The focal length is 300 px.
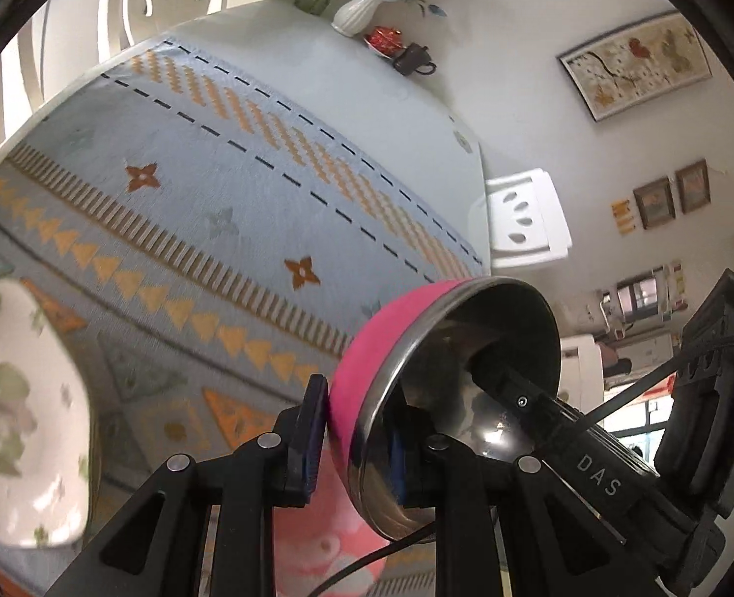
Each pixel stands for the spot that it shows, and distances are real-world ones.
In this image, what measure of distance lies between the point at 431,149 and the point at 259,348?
571mm

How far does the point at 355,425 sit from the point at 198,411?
189 millimetres

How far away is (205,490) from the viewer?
5.8 cm

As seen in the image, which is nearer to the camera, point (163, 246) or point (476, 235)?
point (163, 246)

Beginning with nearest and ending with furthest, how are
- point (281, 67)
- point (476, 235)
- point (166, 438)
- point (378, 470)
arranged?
1. point (378, 470)
2. point (166, 438)
3. point (281, 67)
4. point (476, 235)

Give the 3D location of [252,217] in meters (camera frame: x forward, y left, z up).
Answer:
(0.291, 0.118, 0.085)

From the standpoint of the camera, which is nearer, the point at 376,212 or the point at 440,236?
the point at 376,212

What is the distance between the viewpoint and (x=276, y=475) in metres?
0.067

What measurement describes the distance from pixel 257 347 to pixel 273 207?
15.4cm

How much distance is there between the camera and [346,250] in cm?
35.9

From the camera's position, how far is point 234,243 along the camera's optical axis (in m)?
0.270

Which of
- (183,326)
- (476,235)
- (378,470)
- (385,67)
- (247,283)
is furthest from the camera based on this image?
(385,67)

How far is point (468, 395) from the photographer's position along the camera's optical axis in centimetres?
16.7

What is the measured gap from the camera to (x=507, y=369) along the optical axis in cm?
13.9

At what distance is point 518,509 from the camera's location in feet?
0.174

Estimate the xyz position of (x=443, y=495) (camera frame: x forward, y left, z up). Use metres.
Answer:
(0.064, -0.020, -0.050)

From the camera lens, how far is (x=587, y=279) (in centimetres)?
130.8

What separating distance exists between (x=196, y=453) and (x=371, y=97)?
0.660m

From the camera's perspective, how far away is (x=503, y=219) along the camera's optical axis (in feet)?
2.548

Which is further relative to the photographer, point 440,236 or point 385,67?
point 385,67

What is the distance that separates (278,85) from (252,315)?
36.9 centimetres

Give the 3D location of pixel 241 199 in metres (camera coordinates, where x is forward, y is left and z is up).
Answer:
(0.288, 0.131, 0.106)

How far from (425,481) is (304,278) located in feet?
0.872
